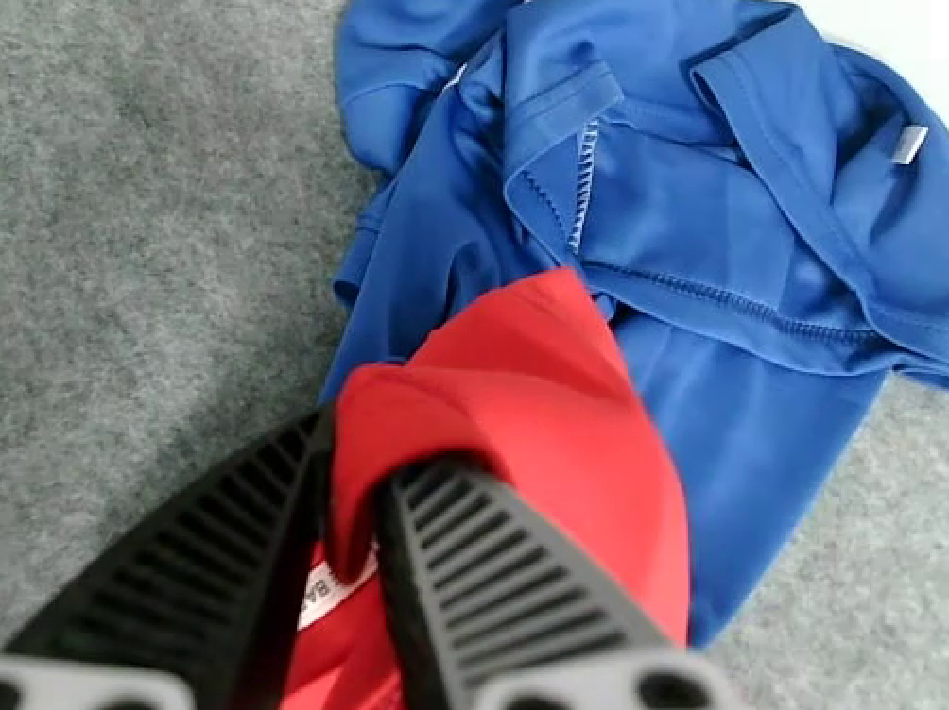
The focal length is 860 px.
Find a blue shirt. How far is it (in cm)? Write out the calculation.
Location: (656, 131)
Endpoints: (337, 50), (869, 407)
Size in the image = √((869 - 337)² + (407 - 50)²) = 641 px
Physical size ≈ 21.5 cm
Distance from the camera = focal length · physical size / size in the image = 860 · 21.5 / 641 = 28.8 cm
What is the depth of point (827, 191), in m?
0.30
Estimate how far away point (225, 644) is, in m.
0.08
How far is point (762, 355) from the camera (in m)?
0.28
